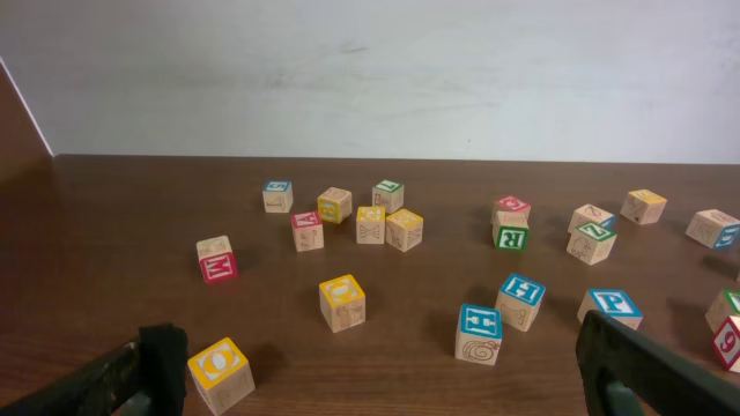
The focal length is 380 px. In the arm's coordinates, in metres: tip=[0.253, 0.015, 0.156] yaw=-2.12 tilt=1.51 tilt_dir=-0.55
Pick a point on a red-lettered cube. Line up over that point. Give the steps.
Red-lettered cube: at (216, 260)
Going straight down, the gripper lands: below the image
Offset right in the image ~ -0.144 m
Offset up in the image ~ 0.216 m
Image right, in the arm's axes = (cos(yaw), sin(yaw)) = (cos(-2.12), sin(-2.12)) = (-0.522, -0.853)
Image up, in the arm's axes = (-sin(yaw), cos(yaw)) = (0.853, -0.522)
Move = offset right * image right + offset up * image up = -0.144 * (-0.522, -0.853) + 0.216 * (0.853, -0.522) = (0.259, 0.010) m
Goal = tip + move = (0.253, 0.015) + (0.259, 0.010) = (0.512, 0.025) m
Distance to move = sqrt(0.259**2 + 0.010**2) = 0.259 m
Lined up before moving (within 0.02 m)? 0.259 >= 0.02, so no
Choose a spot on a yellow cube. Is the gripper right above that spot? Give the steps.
Yellow cube: at (405, 223)
Going straight down, the gripper lands: below the image
Offset right in the image ~ 0.038 m
Offset up in the image ~ 0.272 m
Image right, in the arm's axes = (cos(yaw), sin(yaw)) = (cos(-2.12), sin(-2.12)) = (-0.522, -0.853)
Image up, in the arm's axes = (-sin(yaw), cos(yaw)) = (0.853, -0.522)
Move = offset right * image right + offset up * image up = 0.038 * (-0.522, -0.853) + 0.272 * (0.853, -0.522) = (0.212, -0.174) m
Goal = tip + move = (0.253, 0.015) + (0.212, -0.174) = (0.465, -0.159) m
Distance to move = sqrt(0.212**2 + (-0.174)**2) = 0.274 m
Lined up (within 0.02 m)? 0.274 >= 0.02, so no
